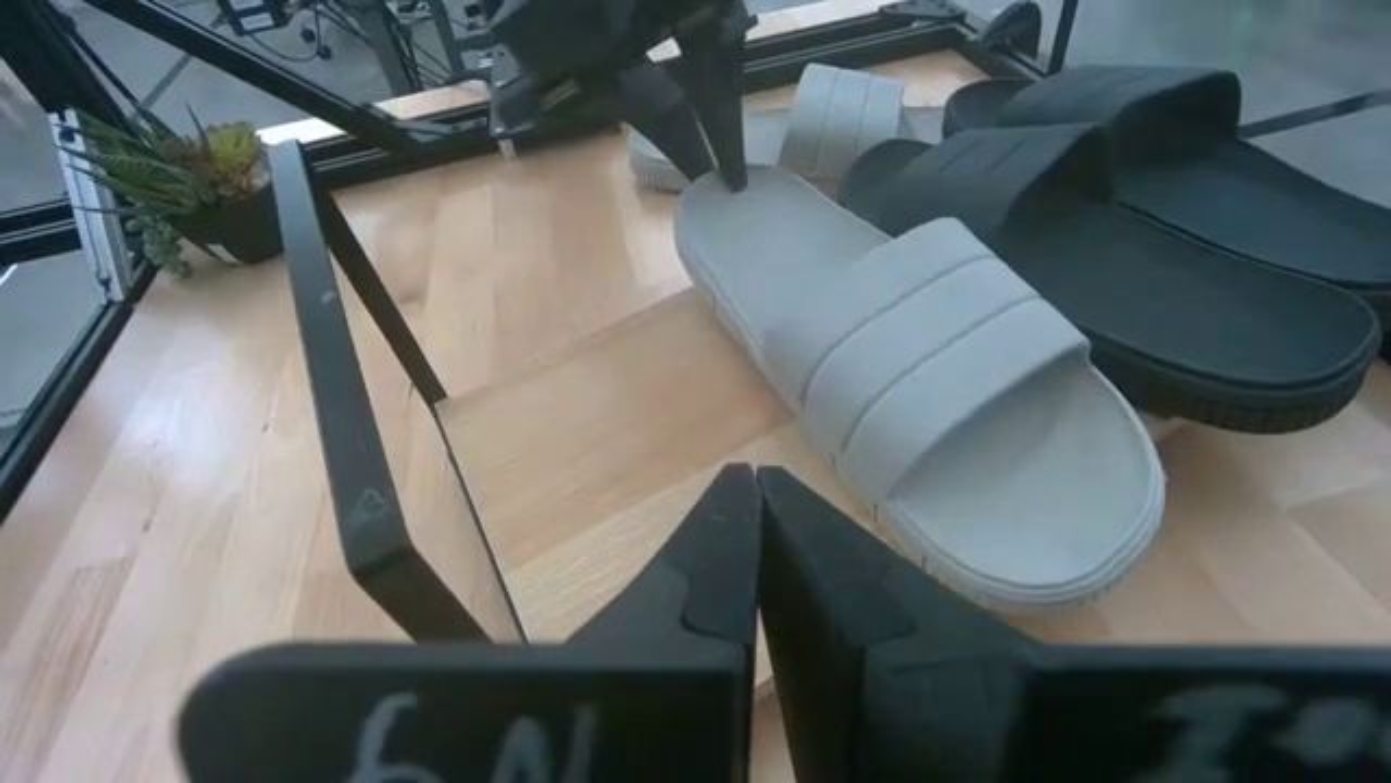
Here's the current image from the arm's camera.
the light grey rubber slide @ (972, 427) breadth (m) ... 0.090
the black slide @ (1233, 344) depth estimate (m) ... 0.252
